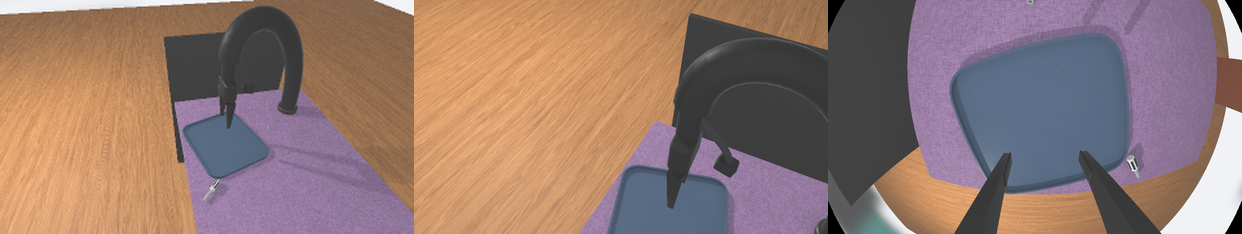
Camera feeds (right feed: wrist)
Of the two, the screwdriver seen at (1133, 165) and point (1127, 49), the farther is the screwdriver seen at (1133, 165).
As the crow flies, point (1149, 18) to the screwdriver seen at (1133, 165) is thirty-two centimetres.
Measured from the camera, the tray seen at (1045, 109) is twenty-two centimetres away.
From the lens, point (1032, 212) is about one hundred thirty-one centimetres away.
From the viewpoint of this photo, the nut seen at (1030, 3) is seventeen centimetres away.
Taking depth into account, point (1174, 143) and the nut seen at (1030, 3) are forty-eight centimetres apart.
By my estimate, point (1149, 18) is sixteen centimetres from the camera.
